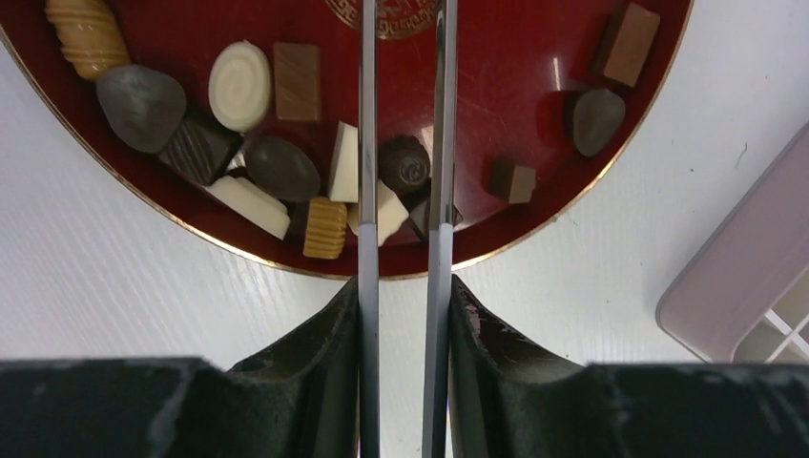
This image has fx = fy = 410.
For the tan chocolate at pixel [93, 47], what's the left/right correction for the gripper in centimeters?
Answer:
left: 12.2
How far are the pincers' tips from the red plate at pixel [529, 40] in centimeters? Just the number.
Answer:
14.8
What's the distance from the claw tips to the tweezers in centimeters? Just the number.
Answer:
4.5
